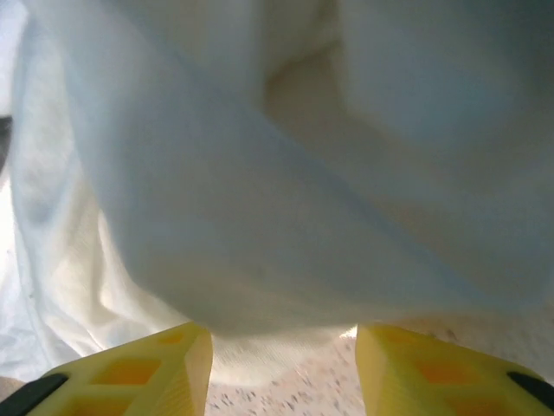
Question: At what distance from the camera does the spot at (164, 302) appear in millimetres?
Answer: about 122 mm

Question: At what distance from the camera does the spot at (242, 401) appear in millimetres?
Answer: about 139 mm

Question: At what distance from the camera does the spot at (401, 365) appear in millimetres?
Answer: about 65 mm

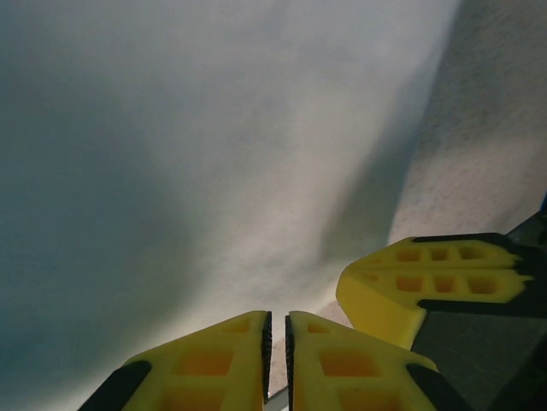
Question: At what distance from the camera does the spot at (528, 329) appear in millimetres?
Answer: about 99 mm

Question: At what distance from the camera does the spot at (519, 81) appear in millimetres?
Answer: about 269 mm

Question: At what distance from the camera does the spot at (102, 22) appear in millimetres?
Answer: about 79 mm

